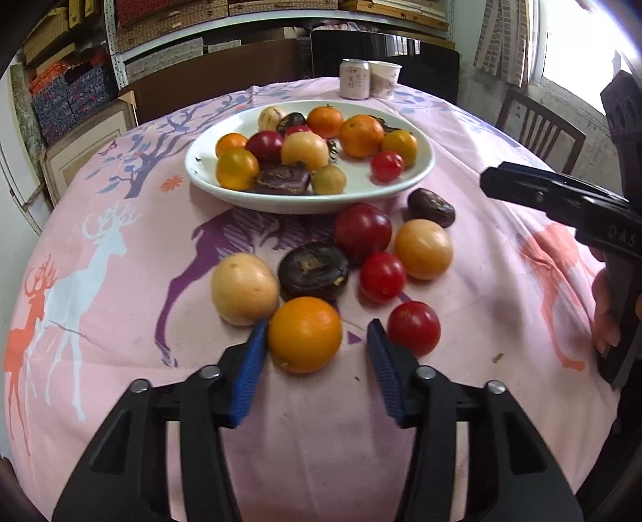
Camera distance of the spot at pixel (114, 247)? Use mm.
Answer:
179mm.
How far from the camera would you say the spot at pixel (406, 65) is? Use mm.
Answer:
956mm.
Along the camera's depth axis, how much farther is the spot at pixel (164, 131) than the spot at pixel (216, 333)? Use mm.
Answer:
240mm.
